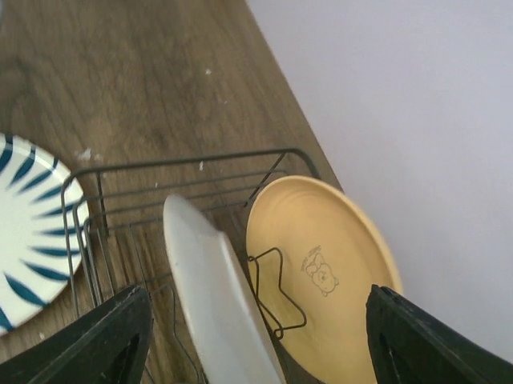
The horizontal direction the plate located at <335, 252> must move in the image to reach the white-edged dish located at <34, 267> is left.
Side of the gripper the dish rack located at <120, 238> is on (as seen in the image): left
